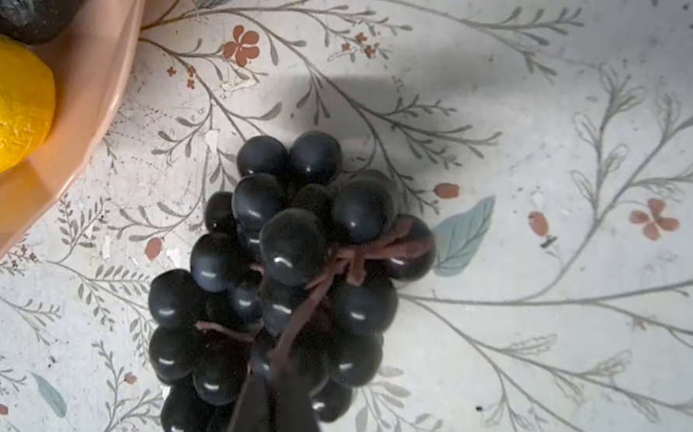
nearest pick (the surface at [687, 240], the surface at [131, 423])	The surface at [687, 240].
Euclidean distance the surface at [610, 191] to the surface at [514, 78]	4.5 cm.
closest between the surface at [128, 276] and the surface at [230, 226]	The surface at [230, 226].
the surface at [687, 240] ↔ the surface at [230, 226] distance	14.7 cm.
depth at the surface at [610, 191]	18.4 cm.
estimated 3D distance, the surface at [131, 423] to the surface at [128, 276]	6.4 cm.
